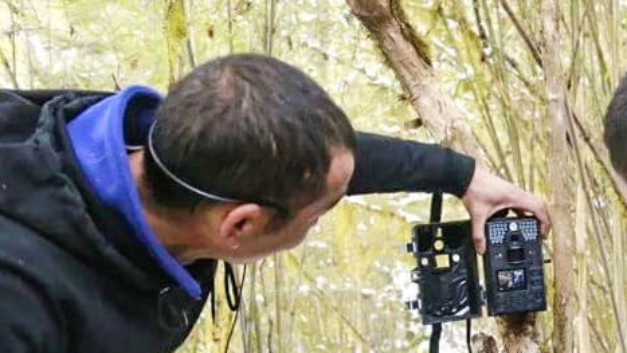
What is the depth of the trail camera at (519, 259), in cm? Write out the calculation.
Endpoints: (507, 214), (512, 315)
Physical size: about 10.6 cm
Apparent size = sqrt((512 - 507)^2 + (315 - 214)^2) = 101 px
Focal length: about 830 px
Depth = focal length * physical size / apparent size = 830 * 10.6 / 101 = 87.1 cm
